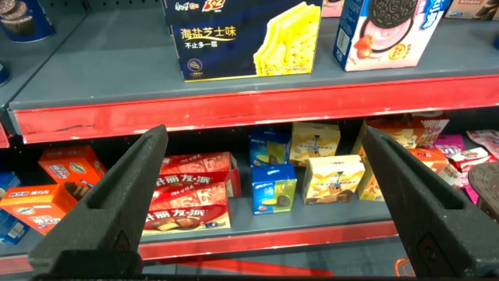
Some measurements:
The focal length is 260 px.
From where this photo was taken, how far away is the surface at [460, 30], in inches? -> Depth: 14.6 inches.
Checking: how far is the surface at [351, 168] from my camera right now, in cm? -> It's roughly 51.6 centimetres from the lens.
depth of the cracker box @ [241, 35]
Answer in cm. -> Around 25.1 centimetres.
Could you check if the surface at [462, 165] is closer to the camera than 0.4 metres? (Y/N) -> N.
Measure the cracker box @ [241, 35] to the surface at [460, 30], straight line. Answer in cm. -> ~34.3 centimetres
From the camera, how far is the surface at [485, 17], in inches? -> 15.5 inches or so.
